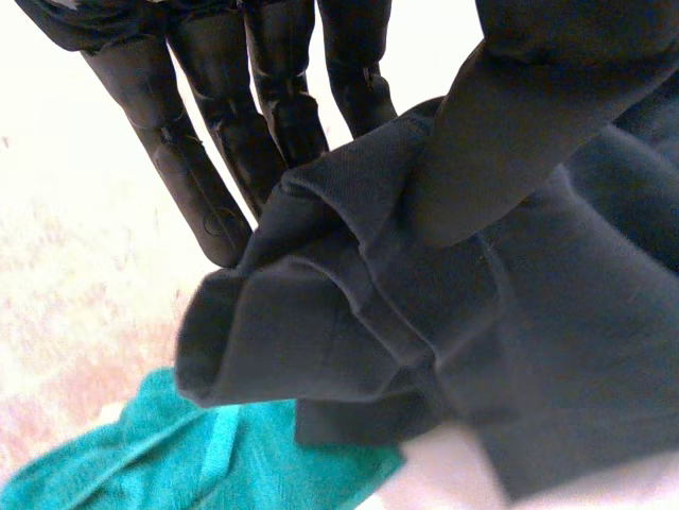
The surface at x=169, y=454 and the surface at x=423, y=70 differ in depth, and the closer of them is the surface at x=169, y=454.
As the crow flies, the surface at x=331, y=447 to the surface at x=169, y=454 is 0.14 metres.
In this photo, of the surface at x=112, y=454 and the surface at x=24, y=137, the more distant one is the surface at x=24, y=137.
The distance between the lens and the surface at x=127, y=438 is 0.37 metres.
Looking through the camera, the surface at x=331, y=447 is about 0.29 metres away.
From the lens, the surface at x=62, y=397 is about 0.55 metres away.
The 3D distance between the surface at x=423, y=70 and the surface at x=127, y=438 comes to 0.73 metres.
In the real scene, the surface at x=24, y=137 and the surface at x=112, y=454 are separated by 0.40 metres, point to point.
